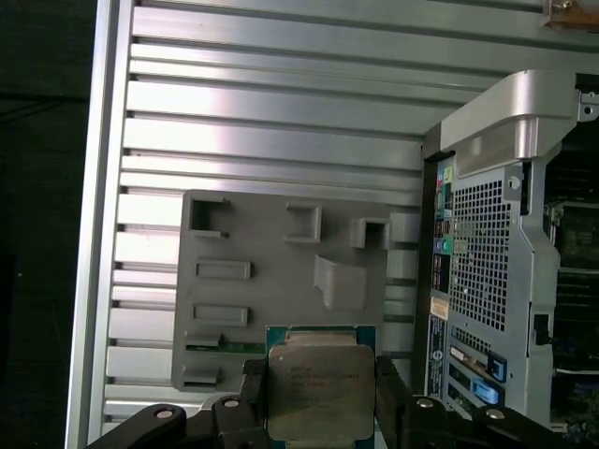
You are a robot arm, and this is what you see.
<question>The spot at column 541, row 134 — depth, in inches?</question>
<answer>I'd estimate 9.4 inches.</answer>
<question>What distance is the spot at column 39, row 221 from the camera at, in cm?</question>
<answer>About 120.2 centimeters.</answer>
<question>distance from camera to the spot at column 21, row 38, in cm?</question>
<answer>About 121.2 centimeters from the camera.</answer>
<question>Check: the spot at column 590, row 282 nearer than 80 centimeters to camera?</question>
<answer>Yes</answer>
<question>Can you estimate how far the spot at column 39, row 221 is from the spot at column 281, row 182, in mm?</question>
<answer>It's about 1153 millimeters.</answer>
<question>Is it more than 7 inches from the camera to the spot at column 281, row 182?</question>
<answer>Yes</answer>
